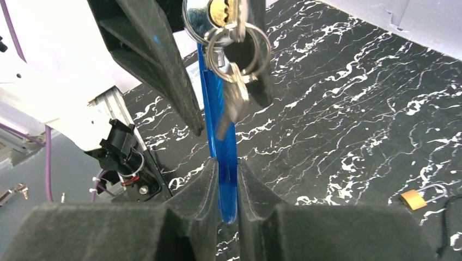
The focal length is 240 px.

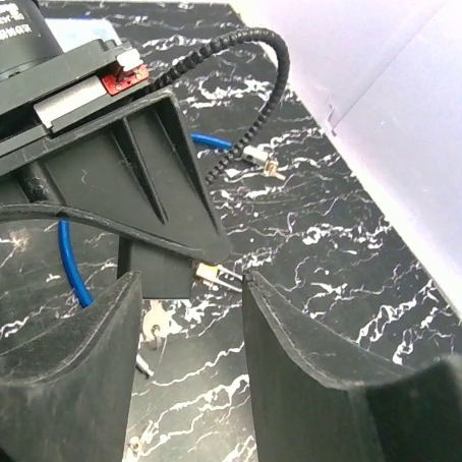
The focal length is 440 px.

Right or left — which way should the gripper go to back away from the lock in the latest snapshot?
right
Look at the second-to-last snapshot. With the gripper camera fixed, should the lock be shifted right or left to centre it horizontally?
left
